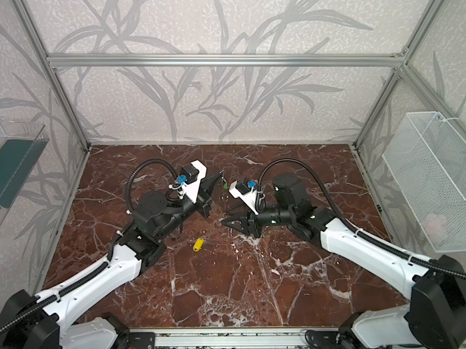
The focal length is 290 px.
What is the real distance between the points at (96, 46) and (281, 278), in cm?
94.9
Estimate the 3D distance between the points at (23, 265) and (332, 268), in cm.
95.5
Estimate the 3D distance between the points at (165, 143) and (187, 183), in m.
0.687
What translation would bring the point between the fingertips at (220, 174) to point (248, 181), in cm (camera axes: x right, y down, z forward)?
6.5, 1.7, -2.1
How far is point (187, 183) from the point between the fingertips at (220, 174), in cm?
13.3
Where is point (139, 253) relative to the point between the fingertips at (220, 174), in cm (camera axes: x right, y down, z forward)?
-16.5, 15.4, -13.0
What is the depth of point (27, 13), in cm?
83.9
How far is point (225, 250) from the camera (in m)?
0.931
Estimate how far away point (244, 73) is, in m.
1.037
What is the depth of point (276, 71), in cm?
103.0
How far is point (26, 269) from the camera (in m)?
0.894
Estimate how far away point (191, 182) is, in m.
0.590
